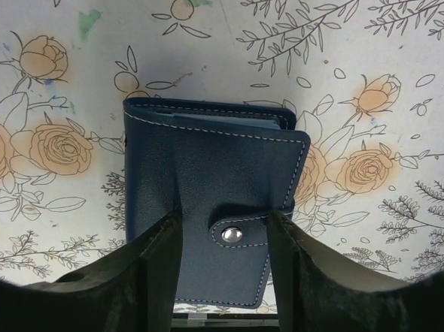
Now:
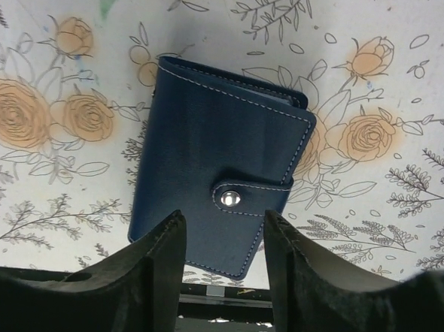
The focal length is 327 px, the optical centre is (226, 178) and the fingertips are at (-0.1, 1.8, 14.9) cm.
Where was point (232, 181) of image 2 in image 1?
[230, 218]
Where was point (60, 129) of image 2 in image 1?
[25, 162]
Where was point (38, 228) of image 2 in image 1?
out of view
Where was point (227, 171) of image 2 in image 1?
[223, 208]
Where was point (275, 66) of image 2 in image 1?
[279, 99]
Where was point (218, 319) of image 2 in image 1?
out of view
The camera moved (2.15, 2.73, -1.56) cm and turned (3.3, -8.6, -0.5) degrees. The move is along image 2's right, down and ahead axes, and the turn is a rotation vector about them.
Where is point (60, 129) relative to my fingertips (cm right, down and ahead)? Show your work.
In image 1: (25, 162)
Lens distortion: small
Without the rotation = (25, 162) rotated by (-3.3, 8.6, 0.5) degrees = (88, 180)
Disparity in y = 180 − 129 = 51 px
Pixels from centre = 180 − 178 = 2 px
Depth = (focal length × move down − pixels from centre × move ahead) / disparity = (327 × 2.73 − 2 × (-1.56)) / 51 = (892.71 − (-3.12)) / 51 = 895.83 / 51 = 17.6 cm
Right of the camera = (x − centre x) × depth / focal length = (60 − 226) × 17.6 / 327 = -8.9 cm
Down from the camera = (y − centre y) × depth / focal length = (129 − 178) × 17.6 / 327 = -2.6 cm
Offset = (right, down, depth) − fingertips = (-8.9, -2.6, 17.6) − (-0.1, 1.8, 14.9) = (-8.8, -4.4, 2.7) cm
Between the fingers? no
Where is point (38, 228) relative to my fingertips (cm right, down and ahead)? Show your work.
In image 1: out of view, so can't triangulate
Estimated depth ≈ 21.1 cm
Right of the camera ≈ -12.3 cm
Down from the camera ≈ 3.3 cm
Offset = (right, down, depth) − fingertips = (-12.3, 3.3, 21.1) − (-0.1, 1.8, 14.9) = (-12.2, 1.5, 6.2) cm
Between the fingers? no
